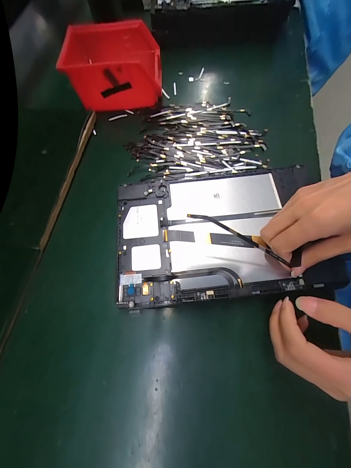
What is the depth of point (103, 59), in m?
0.275
